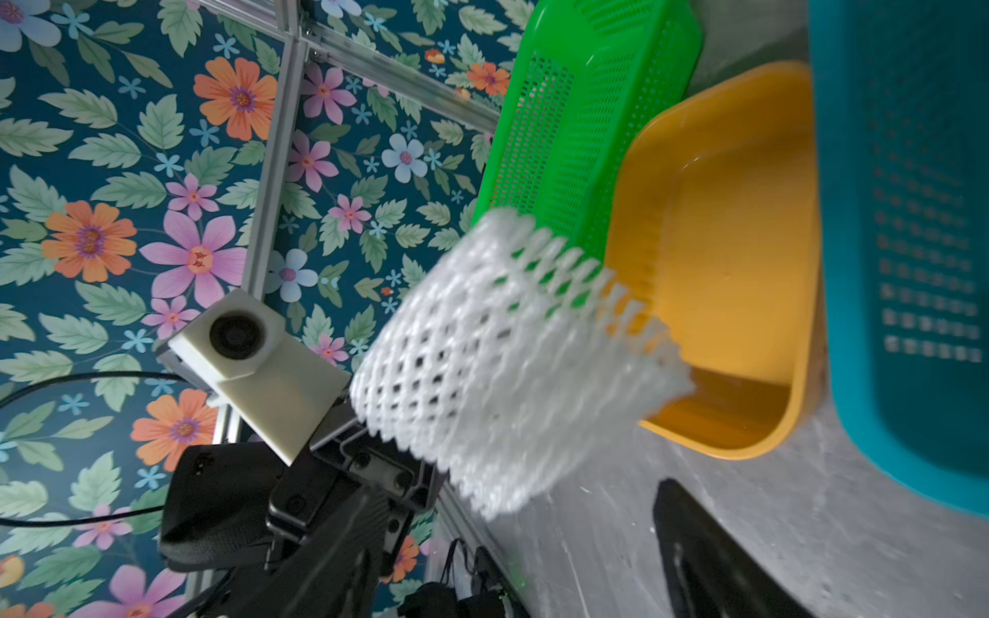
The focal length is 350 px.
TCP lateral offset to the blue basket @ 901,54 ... 0.19 metres right
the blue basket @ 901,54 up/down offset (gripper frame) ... 0.11 metres up
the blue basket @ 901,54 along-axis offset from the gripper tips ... 0.14 metres
